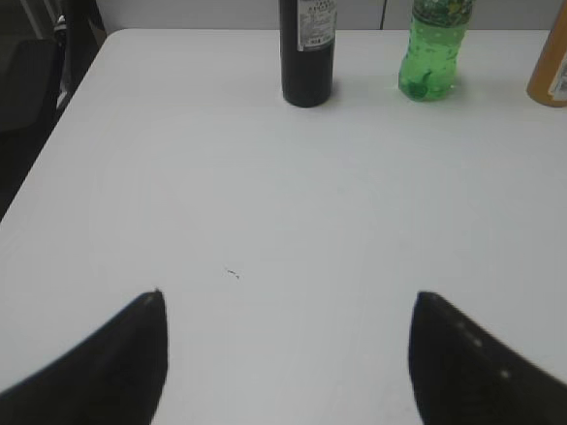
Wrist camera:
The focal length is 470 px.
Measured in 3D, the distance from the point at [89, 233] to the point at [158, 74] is 25 cm.
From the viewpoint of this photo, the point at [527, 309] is 37 cm away.
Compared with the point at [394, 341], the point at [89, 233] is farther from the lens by 7 cm.
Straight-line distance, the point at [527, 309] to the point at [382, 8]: 43 cm.
